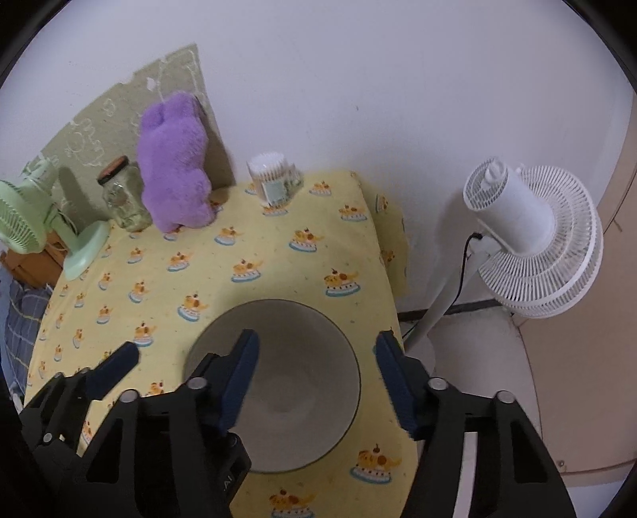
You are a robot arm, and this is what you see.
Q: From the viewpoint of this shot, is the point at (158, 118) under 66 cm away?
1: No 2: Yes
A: 2
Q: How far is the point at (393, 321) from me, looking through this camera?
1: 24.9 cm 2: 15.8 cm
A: 1
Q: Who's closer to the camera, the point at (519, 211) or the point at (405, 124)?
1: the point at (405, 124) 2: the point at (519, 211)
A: 2
